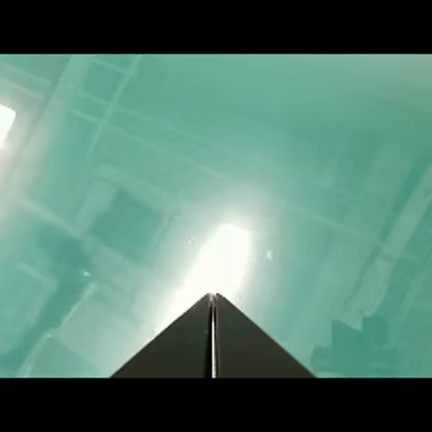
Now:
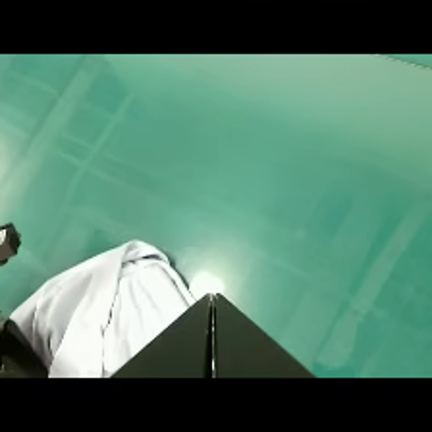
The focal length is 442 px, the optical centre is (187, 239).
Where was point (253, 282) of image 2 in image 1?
[279, 204]
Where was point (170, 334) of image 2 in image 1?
on the gripper
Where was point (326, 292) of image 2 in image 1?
[363, 207]
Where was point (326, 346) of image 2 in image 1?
[365, 267]
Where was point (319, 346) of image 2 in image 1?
[356, 267]
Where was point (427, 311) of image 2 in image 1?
out of view
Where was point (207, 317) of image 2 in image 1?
on the gripper
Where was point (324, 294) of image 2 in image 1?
[361, 209]
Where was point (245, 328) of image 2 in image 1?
on the gripper
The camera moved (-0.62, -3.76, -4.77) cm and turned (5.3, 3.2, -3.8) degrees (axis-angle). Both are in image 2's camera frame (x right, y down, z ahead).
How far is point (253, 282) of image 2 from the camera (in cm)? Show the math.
Match in image 1: (279, 204)
Lens distortion: small
Without the rotation = (279, 204) rotated by (-5.3, -3.2, 3.8) degrees = (254, 250)
Shift in y = 250 - 282 = -32 px
Pixels from centre = 250 - 239 = 11 px
Depth = (focal length · move down - pixels from centre · move ahead) / shift = (442 · (-3.76) - 11 · (-4.77)) / (-32) = (-1661.92 - (-52.47)) / (-32) = -1609.45 / (-32) = 50.3 cm
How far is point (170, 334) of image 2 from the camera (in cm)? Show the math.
Match in image 1: it moves with the camera, so can't triangulate
Depth ≈ 12.8 cm
